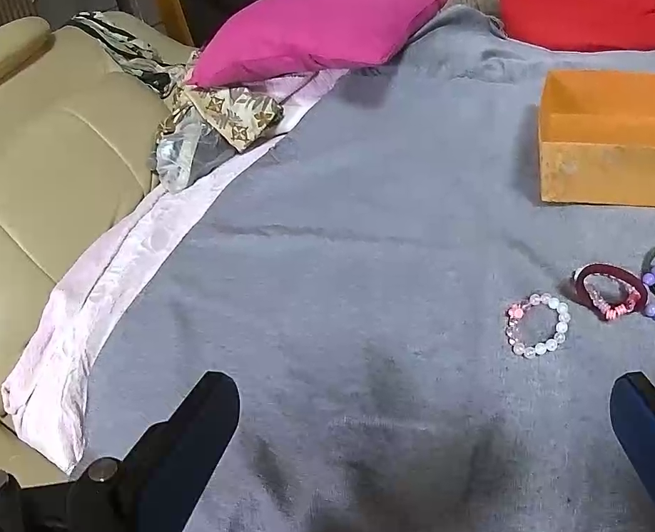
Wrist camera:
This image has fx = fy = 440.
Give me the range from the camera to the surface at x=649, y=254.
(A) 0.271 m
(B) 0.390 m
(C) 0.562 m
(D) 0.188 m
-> (A) 0.271 m
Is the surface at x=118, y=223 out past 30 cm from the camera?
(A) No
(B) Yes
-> (B) Yes
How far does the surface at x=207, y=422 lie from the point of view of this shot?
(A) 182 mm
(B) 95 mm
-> (B) 95 mm
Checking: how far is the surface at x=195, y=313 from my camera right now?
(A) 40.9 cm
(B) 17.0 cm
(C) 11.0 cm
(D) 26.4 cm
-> (A) 40.9 cm
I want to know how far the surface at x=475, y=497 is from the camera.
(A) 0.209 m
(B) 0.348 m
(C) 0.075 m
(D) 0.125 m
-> (A) 0.209 m
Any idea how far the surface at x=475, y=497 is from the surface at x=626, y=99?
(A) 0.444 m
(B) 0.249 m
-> (A) 0.444 m
